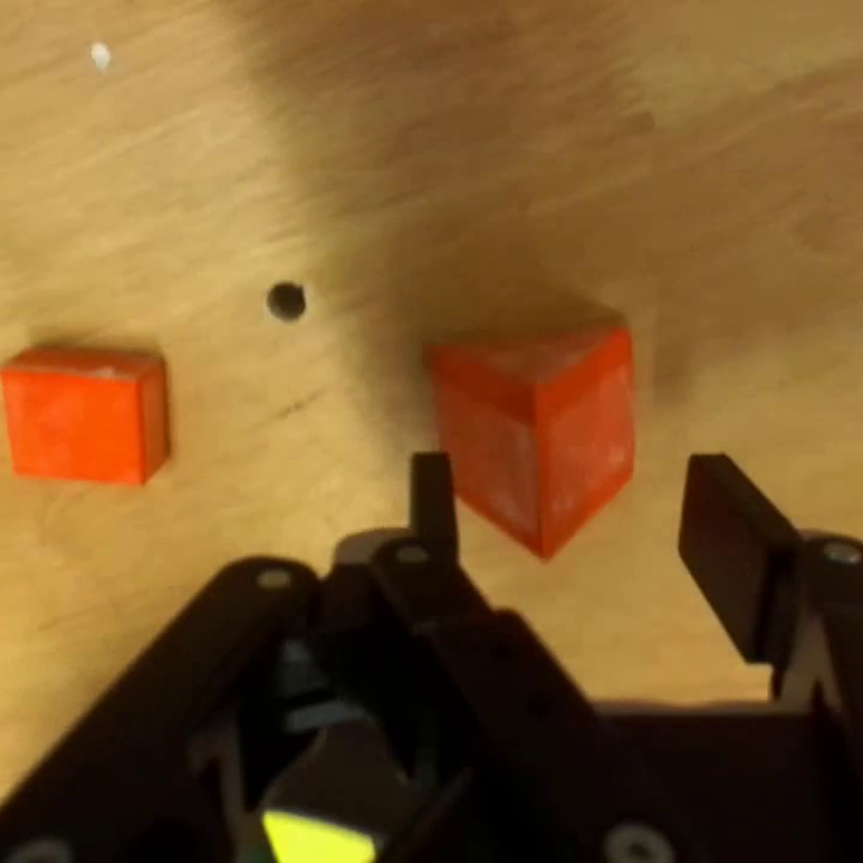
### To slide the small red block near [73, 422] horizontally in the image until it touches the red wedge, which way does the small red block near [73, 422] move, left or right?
right

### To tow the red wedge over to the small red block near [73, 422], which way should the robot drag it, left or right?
left

